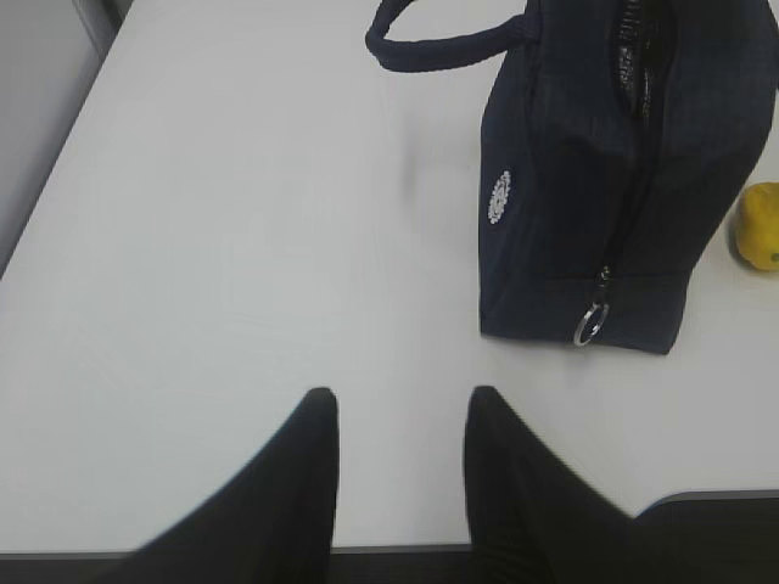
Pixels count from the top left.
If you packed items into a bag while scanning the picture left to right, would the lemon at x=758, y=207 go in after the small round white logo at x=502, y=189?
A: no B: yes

B

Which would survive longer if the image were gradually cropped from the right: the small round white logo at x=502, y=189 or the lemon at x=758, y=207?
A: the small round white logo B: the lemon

A

